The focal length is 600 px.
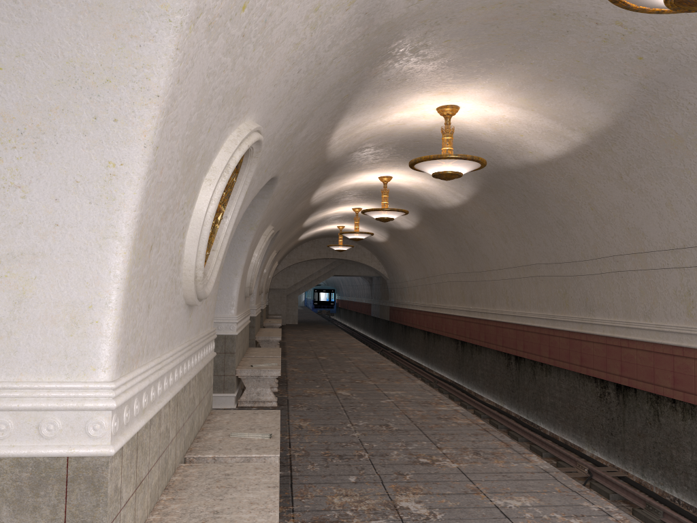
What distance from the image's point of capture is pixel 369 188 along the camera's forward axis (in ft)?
46.1

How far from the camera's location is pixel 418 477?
5.16 meters

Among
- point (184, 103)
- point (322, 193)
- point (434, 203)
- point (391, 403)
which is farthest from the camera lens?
point (434, 203)

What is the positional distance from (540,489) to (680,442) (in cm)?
389

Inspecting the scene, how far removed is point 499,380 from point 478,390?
1631 millimetres

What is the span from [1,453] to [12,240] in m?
0.74

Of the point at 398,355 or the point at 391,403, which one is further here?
the point at 398,355

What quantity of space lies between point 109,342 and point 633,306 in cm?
804

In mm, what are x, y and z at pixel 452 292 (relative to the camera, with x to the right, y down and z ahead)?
(3034, 899, 17529)

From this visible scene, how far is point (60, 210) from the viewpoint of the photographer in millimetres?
2148

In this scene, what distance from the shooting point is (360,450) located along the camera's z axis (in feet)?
19.7

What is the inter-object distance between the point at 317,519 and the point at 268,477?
3.05 ft

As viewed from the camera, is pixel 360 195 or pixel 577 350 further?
pixel 360 195

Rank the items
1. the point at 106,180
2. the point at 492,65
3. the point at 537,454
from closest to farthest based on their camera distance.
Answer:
the point at 106,180 → the point at 492,65 → the point at 537,454

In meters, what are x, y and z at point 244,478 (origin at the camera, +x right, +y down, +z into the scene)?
(-0.59, 1.23, 3.43)

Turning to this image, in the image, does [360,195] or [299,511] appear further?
[360,195]

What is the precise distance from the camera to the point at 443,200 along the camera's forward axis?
13.5 metres

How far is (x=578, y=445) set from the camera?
1028cm

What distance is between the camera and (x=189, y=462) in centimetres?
388

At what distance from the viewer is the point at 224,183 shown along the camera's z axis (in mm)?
3369

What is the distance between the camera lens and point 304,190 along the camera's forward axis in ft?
34.2

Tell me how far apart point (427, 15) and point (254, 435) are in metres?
3.52

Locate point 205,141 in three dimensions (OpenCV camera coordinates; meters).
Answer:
(-0.70, -0.58, 2.94)
